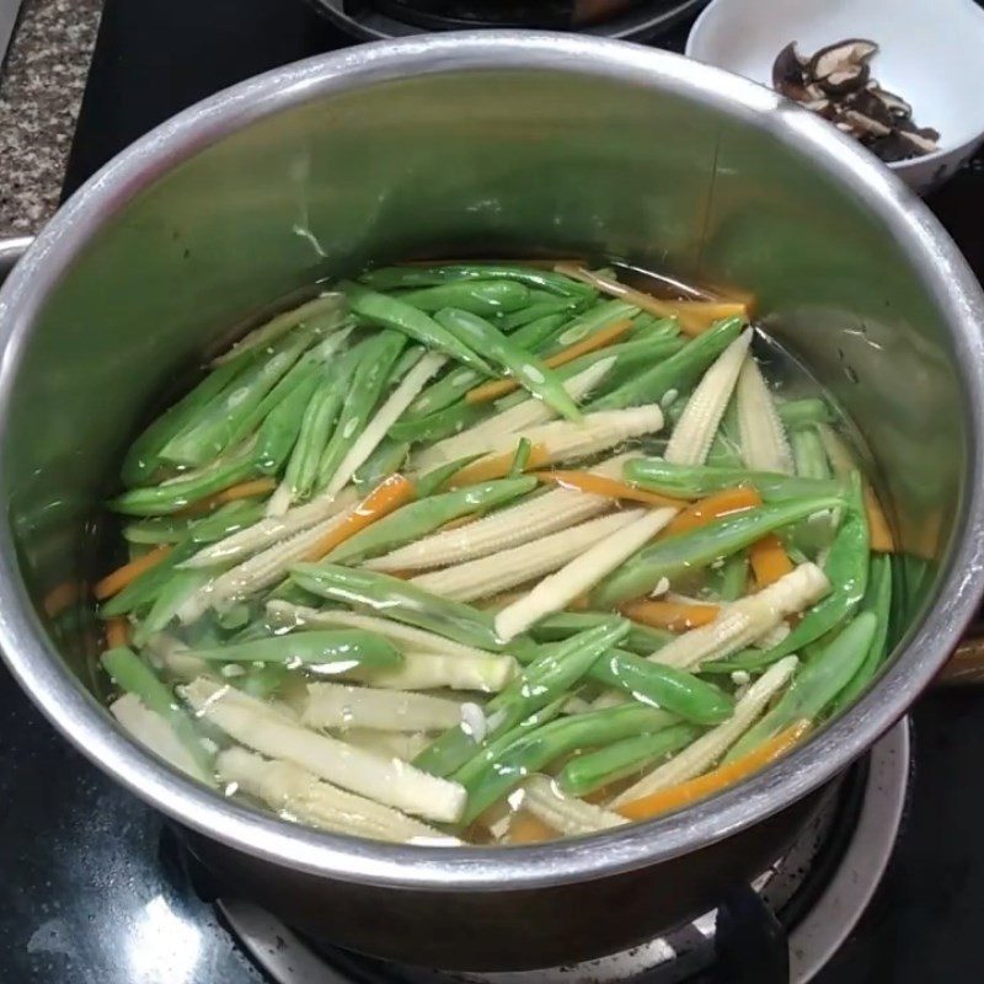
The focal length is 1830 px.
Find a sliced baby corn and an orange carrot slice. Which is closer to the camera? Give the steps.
Sliced baby corn: at (324, 754), depth ≈ 44.4 cm
Orange carrot slice: at (662, 308), depth ≈ 53.6 cm
Depths: 44.4 < 53.6
Closer to the camera: sliced baby corn
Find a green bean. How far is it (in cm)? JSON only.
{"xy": [700, 547], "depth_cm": 47.4}
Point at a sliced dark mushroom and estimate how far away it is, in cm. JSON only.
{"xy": [840, 57], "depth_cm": 59.9}
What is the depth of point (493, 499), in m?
0.488
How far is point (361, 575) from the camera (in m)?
0.471
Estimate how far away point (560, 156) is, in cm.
51.0
